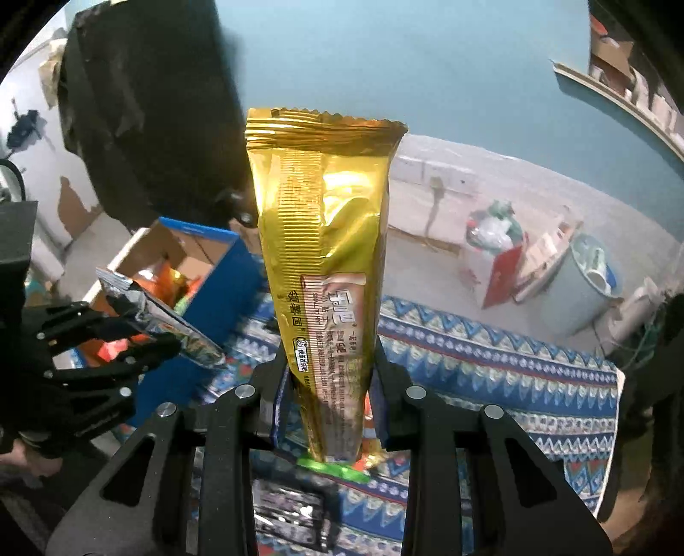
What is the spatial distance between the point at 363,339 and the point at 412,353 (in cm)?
27.7

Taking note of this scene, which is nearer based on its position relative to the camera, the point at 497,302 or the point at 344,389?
the point at 344,389

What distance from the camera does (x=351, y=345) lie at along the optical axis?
0.085 meters

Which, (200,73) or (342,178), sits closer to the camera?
(342,178)

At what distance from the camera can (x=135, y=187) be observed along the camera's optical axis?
60.8 centimetres

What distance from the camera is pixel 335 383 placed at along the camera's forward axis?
0.094 meters

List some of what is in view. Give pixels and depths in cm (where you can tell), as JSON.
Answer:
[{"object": "dark packet", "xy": [291, 513]}, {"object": "tall gold snack packet", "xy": [329, 240], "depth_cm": 6.9}]

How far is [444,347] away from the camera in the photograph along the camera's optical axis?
0.323 metres

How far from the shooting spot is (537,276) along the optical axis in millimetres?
635

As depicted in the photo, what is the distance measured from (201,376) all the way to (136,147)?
66.5 centimetres

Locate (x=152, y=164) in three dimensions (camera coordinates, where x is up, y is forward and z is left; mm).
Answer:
(344, 604, 536)

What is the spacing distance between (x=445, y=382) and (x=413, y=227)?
711 mm

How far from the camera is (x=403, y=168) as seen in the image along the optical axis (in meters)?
0.757

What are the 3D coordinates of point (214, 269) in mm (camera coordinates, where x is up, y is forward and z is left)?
(12, 314, 150)

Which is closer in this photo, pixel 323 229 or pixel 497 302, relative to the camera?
pixel 323 229

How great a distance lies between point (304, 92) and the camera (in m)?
0.654

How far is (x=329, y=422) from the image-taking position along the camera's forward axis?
104mm

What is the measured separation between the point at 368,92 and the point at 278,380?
0.760 metres
